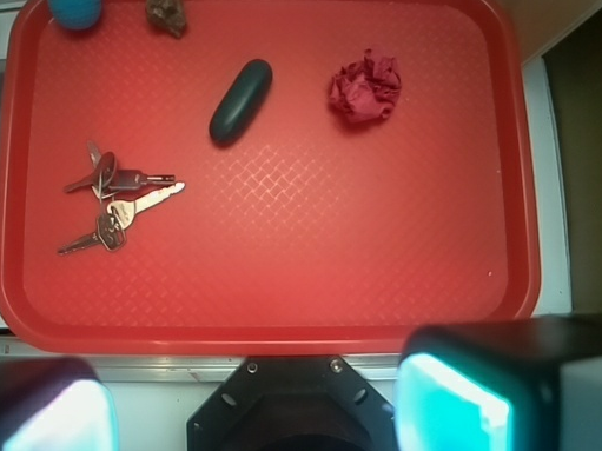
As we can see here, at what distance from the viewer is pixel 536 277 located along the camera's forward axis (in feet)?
0.957

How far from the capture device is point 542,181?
0.314 metres

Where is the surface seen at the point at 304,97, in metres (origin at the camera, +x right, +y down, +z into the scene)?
(0.003, -0.097, 0.300)

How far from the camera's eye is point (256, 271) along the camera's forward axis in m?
0.280

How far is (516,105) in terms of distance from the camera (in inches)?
11.94

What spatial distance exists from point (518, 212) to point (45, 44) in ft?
1.272

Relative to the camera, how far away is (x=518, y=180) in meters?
0.300

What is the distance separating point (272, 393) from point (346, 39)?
0.880 ft

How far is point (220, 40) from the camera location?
29.8cm

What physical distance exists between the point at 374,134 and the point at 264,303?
0.150m

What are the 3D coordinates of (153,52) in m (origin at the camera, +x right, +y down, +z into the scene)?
(-0.112, -0.134, 0.291)

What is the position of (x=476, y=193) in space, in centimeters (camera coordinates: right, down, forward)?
(13.3, -2.4, 30.6)

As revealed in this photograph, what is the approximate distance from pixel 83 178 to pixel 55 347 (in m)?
0.126

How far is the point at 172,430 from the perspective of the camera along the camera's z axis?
0.264 meters

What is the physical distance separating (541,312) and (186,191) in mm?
285

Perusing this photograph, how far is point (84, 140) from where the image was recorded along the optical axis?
278 mm

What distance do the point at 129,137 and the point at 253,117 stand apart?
95mm

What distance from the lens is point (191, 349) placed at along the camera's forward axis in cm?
26.0
